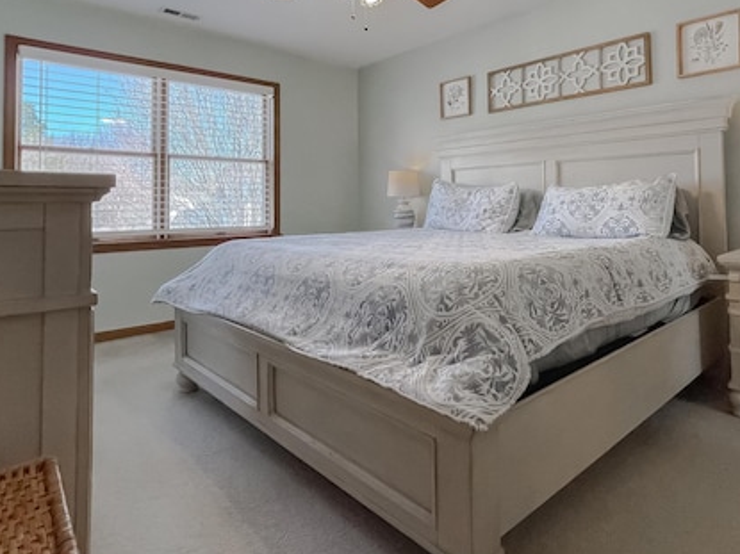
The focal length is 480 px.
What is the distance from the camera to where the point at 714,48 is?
256 cm

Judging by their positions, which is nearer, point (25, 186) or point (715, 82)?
point (25, 186)

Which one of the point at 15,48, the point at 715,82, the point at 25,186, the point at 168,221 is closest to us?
the point at 25,186

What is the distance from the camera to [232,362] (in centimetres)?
230

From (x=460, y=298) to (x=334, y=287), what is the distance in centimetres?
55

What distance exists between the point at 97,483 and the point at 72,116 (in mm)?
2825

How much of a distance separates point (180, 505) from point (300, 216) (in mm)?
3351

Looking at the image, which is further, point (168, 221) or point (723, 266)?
point (168, 221)

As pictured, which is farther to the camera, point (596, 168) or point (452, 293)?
point (596, 168)

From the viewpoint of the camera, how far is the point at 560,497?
1.76 m

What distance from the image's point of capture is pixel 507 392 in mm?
1262

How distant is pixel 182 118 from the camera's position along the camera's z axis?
4.09 m

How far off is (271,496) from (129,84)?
342 cm

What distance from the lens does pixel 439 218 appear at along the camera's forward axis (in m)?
3.54

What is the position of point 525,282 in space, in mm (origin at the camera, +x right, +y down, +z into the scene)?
(504, 11, 1512)

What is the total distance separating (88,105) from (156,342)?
1.88 meters

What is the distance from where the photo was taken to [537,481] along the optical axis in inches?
57.7

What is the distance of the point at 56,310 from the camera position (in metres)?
0.95

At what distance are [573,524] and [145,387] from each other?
7.72ft

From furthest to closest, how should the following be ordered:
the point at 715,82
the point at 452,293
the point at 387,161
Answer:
the point at 387,161, the point at 715,82, the point at 452,293

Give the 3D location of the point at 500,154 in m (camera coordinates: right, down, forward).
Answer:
(1.05, -0.99, 3.64)

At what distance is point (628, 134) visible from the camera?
113 inches

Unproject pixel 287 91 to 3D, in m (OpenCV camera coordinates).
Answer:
(-0.80, -1.86, 4.61)
